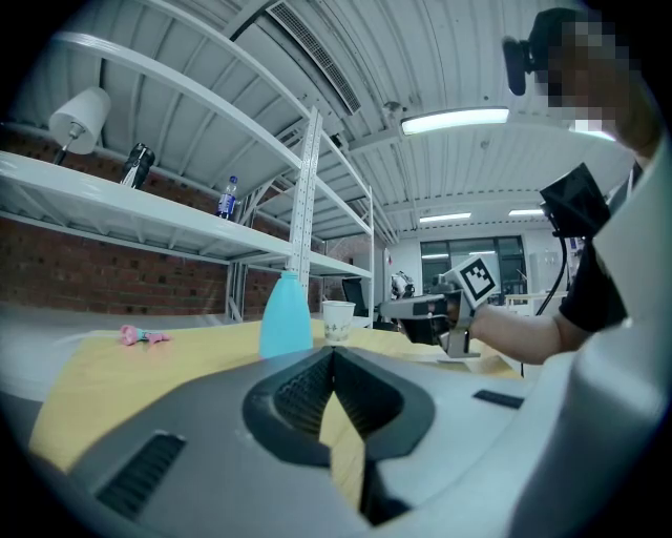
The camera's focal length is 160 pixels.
(1) Depth to the point at (x=434, y=344), please.
Solution: roughly 232 millimetres
(2) Depth to the point at (x=315, y=266), please.
Solution: roughly 929 millimetres
(3) Depth to the point at (x=326, y=160), please.
Solution: roughly 1103 millimetres
(4) Depth to the point at (x=460, y=182), please.
Solution: roughly 2311 millimetres
(5) Depth to the point at (x=351, y=130), please.
Solution: roughly 1676 millimetres
(6) Depth to the point at (x=419, y=206), please.
Solution: roughly 3132 millimetres
(7) Give me the range from the camera to the point at (x=303, y=198).
Solution: roughly 676 millimetres
